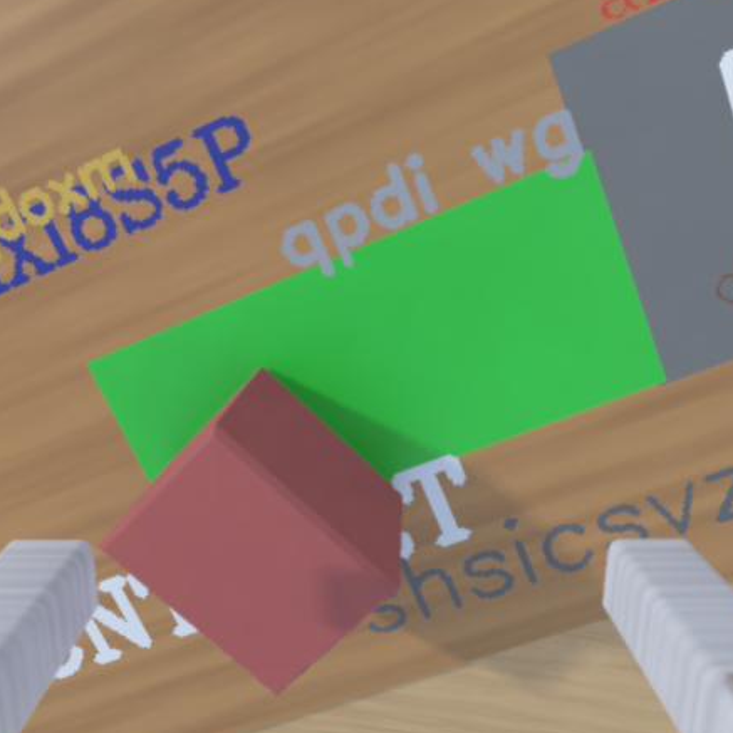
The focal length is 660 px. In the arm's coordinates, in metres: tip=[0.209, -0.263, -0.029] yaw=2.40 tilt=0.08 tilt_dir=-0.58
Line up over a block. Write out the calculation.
Block: at (265, 534)
Where the gripper would land: (375, 419)
Error right in the picture: about -0.019 m
Error up in the picture: about -0.008 m
Picture right, in the arm's axes = (cos(yaw), sin(yaw)) = (cos(2.40), sin(2.40)) = (-0.737, 0.675)
Picture up, in the arm's axes = (-sin(yaw), cos(yaw)) = (-0.675, -0.737)
Move = error right * picture right + error up * picture up = -0.019 * (-0.737, 0.675) + (-0.008) * (-0.675, -0.737) = (0.019, -0.007) m
Target = tip + move = (0.209, -0.263) + (0.019, -0.007) = (0.228, -0.270) m
Distance to move = sqrt(0.019^2 + (-0.007)^2) = 0.02025 m
Lined up already (within 0.02 m)? 0.02025 >= 0.02, so no
